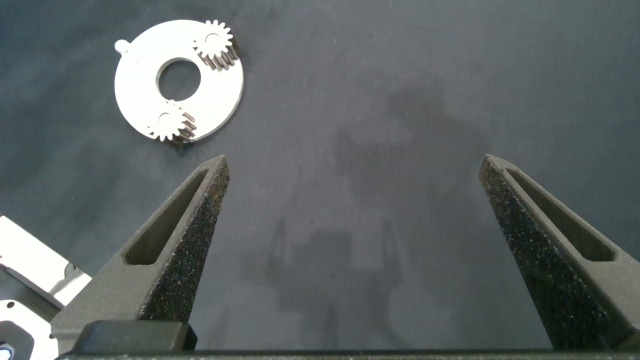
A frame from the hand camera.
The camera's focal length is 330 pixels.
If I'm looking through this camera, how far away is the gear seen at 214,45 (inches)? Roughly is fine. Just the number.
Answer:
13
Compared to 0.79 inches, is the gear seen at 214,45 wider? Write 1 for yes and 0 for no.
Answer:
1
